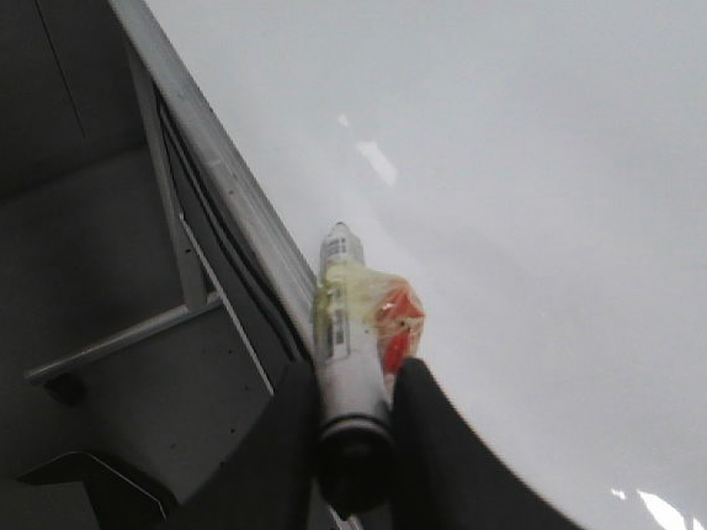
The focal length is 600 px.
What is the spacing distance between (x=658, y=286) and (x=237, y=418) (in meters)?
1.007

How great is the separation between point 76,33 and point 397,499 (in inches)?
43.68

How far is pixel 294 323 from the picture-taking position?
0.871 feet

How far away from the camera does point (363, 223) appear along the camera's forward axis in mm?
261

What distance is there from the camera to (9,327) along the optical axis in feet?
3.801

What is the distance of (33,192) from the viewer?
130.0 cm

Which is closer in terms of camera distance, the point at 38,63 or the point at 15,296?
the point at 38,63

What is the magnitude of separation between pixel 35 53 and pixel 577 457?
1080 millimetres

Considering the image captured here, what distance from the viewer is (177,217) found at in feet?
2.640

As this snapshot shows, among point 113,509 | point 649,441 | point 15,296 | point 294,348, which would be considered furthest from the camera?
point 15,296

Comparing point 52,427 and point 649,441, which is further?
point 52,427

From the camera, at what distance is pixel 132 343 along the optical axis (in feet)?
3.758

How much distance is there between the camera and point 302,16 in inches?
11.35

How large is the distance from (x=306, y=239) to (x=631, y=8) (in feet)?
0.519

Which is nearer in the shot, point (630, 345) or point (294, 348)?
point (630, 345)

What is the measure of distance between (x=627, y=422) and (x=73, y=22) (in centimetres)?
106.2

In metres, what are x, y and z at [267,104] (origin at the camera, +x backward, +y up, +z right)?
(-0.294, 0.079, -0.042)

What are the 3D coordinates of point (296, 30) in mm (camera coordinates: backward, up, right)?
(-289, 114, -28)

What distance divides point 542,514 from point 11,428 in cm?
119.7

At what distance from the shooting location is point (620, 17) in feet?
0.712

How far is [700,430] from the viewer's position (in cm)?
19.4

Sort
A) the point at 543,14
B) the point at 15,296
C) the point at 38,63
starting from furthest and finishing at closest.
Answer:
the point at 15,296 → the point at 38,63 → the point at 543,14

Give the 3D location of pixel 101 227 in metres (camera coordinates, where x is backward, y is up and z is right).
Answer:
(-1.281, 0.080, -0.529)
